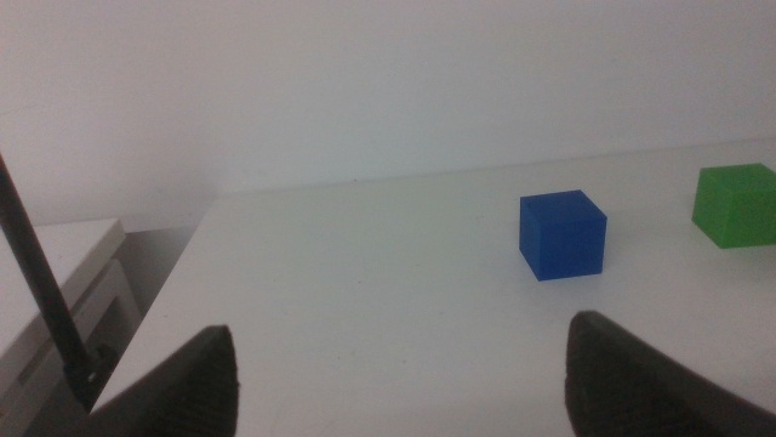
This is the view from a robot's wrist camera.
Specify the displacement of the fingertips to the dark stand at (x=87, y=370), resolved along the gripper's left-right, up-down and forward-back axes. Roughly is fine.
left by 0.25m, down by 0.20m and forward by 0.27m
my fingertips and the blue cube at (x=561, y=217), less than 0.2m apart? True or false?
false
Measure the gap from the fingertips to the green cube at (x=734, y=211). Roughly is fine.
0.42m
